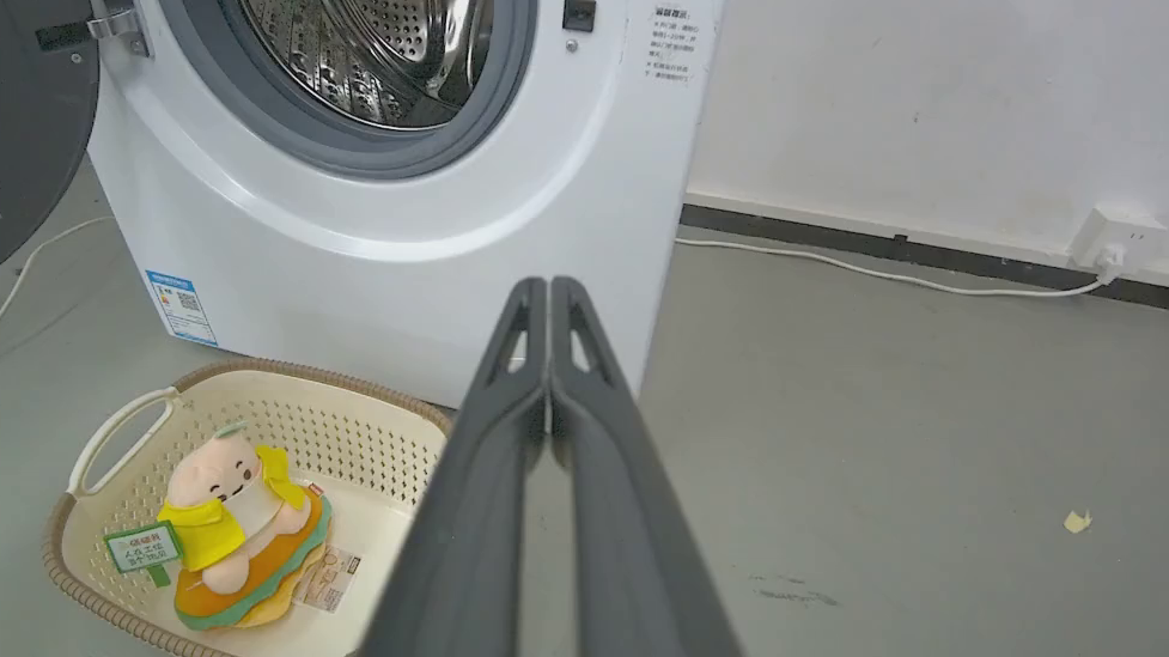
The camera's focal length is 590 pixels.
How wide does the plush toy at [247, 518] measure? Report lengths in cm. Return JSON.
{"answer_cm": 13.3}
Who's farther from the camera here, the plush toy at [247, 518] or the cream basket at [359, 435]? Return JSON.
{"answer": "cream basket"}
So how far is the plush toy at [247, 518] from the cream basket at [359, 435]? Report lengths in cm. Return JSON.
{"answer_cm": 12.7}
